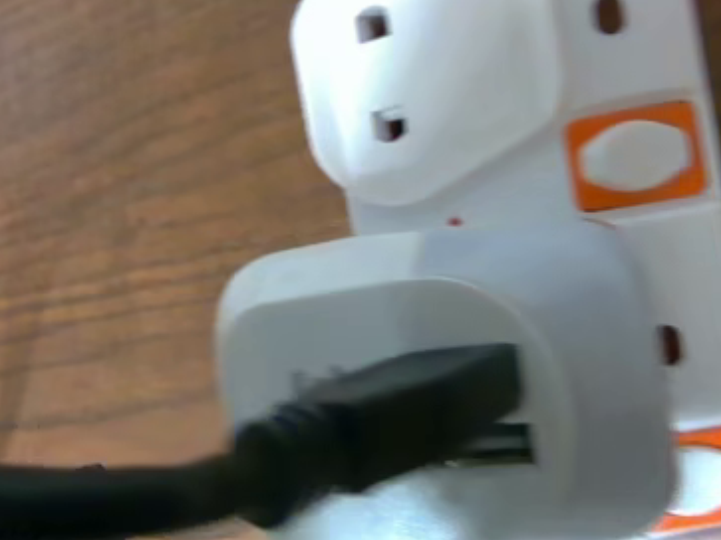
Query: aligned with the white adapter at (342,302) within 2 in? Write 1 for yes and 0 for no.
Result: 1
